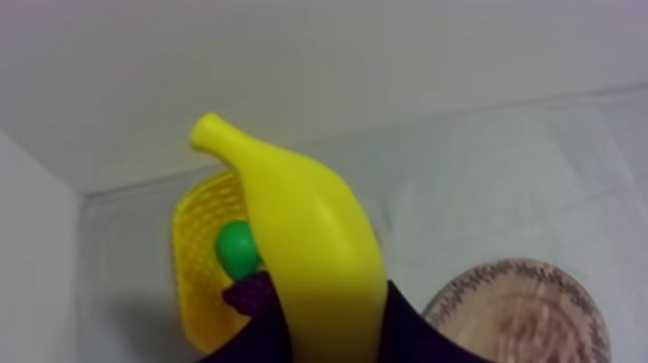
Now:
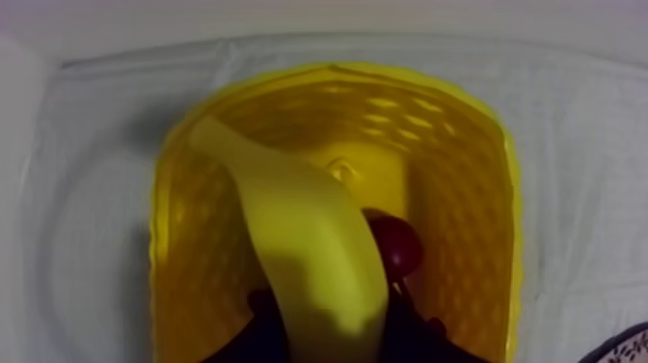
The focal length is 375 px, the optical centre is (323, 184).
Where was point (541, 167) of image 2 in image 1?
[385, 193]
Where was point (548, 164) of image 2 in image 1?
[389, 190]
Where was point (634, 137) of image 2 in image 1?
[452, 157]
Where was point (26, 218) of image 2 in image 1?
[83, 290]
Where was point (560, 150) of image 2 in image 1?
[396, 180]
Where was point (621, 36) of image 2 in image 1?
[418, 102]
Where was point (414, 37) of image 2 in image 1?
[299, 146]
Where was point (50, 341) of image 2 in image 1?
out of view
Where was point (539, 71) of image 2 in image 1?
[376, 142]
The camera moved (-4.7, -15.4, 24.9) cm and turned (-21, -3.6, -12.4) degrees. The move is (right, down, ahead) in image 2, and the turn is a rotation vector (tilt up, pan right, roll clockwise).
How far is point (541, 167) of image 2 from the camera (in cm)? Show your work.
Match in image 1: (385, 193)
Lens distortion: too large to triangulate
Estimated depth ≈ 29.7 cm
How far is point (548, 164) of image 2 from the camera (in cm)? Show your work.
Match in image 1: (389, 190)
Lens distortion: too large to triangulate
Estimated depth ≈ 29.7 cm
